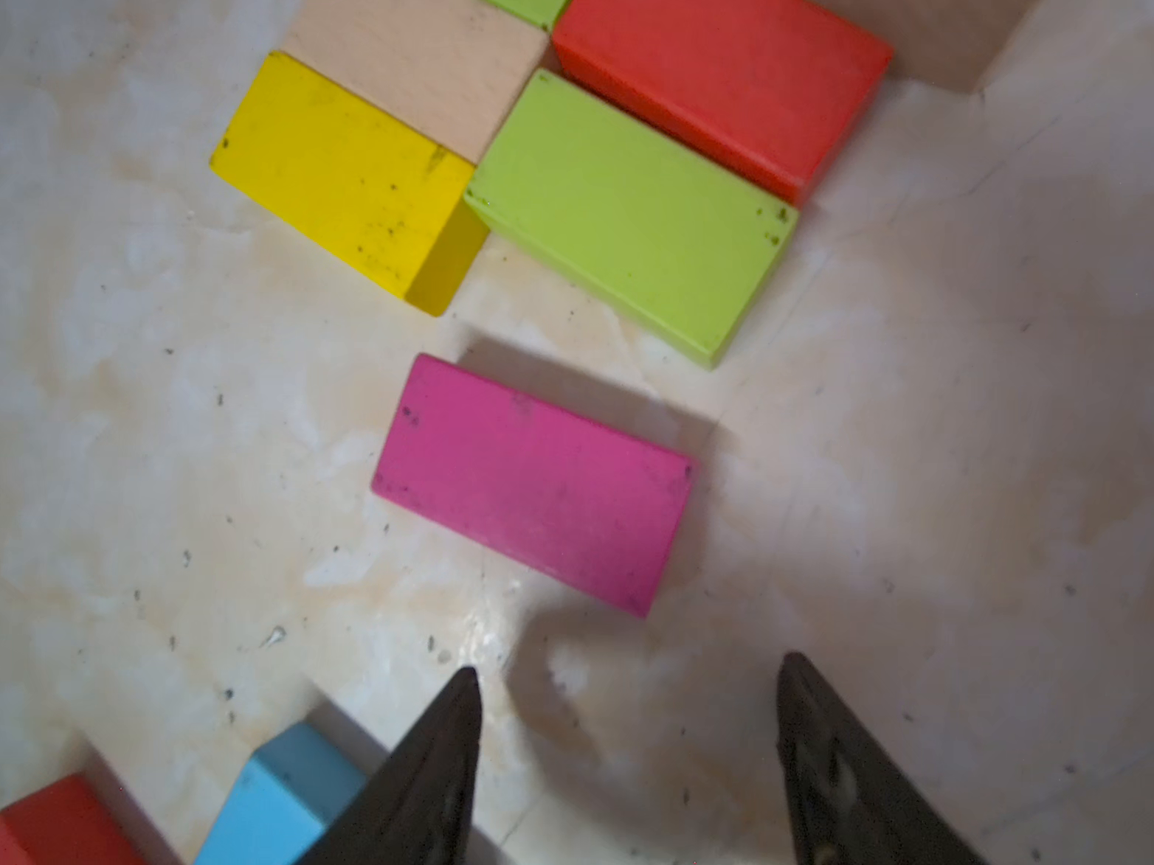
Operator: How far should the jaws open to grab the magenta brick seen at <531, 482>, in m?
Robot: 0.028 metres
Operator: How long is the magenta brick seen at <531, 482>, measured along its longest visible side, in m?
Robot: 0.060 metres
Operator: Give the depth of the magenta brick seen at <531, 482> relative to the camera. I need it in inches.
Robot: 3.7 inches
